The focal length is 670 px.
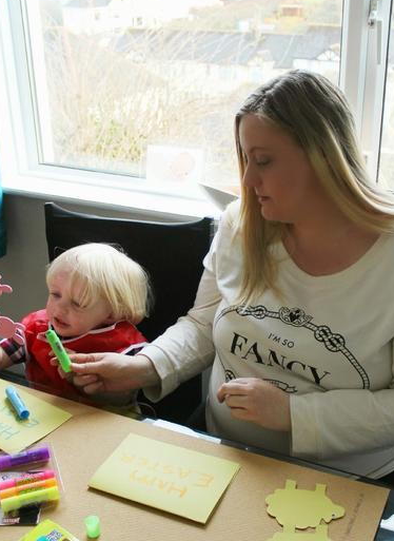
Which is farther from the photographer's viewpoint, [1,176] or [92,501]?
[1,176]

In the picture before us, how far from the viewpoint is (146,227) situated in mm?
1663

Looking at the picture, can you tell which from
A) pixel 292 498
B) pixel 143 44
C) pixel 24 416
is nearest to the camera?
pixel 292 498

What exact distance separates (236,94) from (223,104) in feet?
0.19

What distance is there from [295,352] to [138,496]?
1.38 feet

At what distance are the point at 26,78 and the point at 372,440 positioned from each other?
188cm

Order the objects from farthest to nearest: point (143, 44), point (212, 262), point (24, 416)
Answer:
point (143, 44)
point (212, 262)
point (24, 416)

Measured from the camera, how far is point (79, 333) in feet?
4.86

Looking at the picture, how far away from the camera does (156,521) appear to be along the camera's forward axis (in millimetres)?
961

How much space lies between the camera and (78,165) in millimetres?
2527

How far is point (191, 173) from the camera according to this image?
227 cm

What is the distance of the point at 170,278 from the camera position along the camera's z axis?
167cm

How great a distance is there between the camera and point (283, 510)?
968 mm

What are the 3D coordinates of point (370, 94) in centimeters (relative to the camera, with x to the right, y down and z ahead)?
(49, -50, 193)

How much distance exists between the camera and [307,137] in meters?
1.22

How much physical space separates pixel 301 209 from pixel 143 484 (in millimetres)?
589

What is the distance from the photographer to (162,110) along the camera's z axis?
2275mm

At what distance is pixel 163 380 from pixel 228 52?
1.16 metres

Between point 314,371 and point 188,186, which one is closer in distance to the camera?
point 314,371

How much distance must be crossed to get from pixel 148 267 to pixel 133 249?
0.06 metres

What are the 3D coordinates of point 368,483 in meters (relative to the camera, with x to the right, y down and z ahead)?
(0.26, 0.32, 1.02)

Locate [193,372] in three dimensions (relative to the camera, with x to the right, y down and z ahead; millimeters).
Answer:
(-8, 226, 1486)
